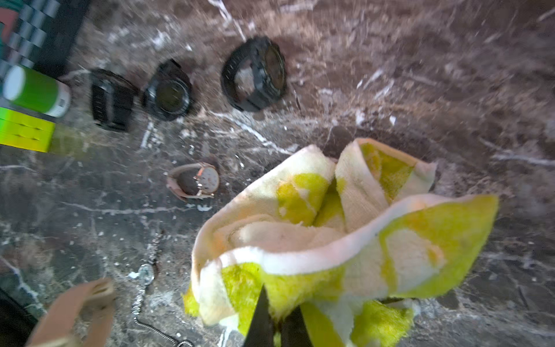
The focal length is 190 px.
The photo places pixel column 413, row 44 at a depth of nineteen centimetres.
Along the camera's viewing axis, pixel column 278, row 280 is eight centimetres out.
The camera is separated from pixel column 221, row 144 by twenty-five centimetres.
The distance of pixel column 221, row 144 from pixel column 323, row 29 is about seventeen centimetres.
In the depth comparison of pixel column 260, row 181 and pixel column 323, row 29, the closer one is pixel column 260, row 181.
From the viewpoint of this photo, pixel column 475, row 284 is sixteen centimetres away.
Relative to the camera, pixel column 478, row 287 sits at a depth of sixteen centimetres.
